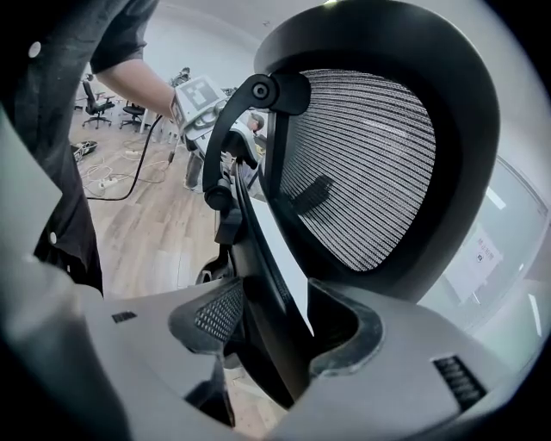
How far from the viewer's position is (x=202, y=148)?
204mm

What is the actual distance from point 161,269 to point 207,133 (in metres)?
0.92

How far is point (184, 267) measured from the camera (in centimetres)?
76.3

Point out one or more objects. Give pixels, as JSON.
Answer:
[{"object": "dark frame bar", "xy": [257, 284]}]

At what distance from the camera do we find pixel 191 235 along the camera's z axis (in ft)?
3.18

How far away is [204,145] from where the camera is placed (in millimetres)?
203

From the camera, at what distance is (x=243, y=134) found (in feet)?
0.77

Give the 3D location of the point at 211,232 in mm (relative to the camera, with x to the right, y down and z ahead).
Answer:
(-594, 131, 1108)

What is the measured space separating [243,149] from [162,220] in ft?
3.59

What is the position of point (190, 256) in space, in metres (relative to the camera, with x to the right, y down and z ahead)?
(-0.638, 0.280, 0.845)

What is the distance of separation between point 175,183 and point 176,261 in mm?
960

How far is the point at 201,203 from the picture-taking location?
1.29m

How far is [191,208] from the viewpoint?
3.826 feet

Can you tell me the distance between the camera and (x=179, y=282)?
2.211ft
